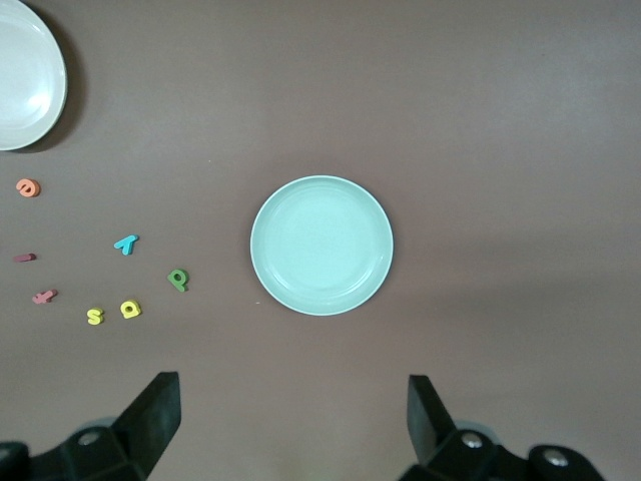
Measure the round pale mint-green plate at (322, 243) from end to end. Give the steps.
Physical span ≈ 19.8 cm
Edges: (250, 245), (393, 245)
Span in the image = 393 − 250 = 143 px
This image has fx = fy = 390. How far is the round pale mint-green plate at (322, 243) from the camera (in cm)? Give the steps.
Distance from the camera = focal length × physical span ÷ span in the image = 390 × 19.8 ÷ 143 = 54.0 cm
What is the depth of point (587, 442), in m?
0.610
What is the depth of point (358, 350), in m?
0.592
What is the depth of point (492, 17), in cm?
50.2
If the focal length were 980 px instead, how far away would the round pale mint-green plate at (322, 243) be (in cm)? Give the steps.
Distance from the camera = focal length × physical span ÷ span in the image = 980 × 19.8 ÷ 143 = 135.7 cm
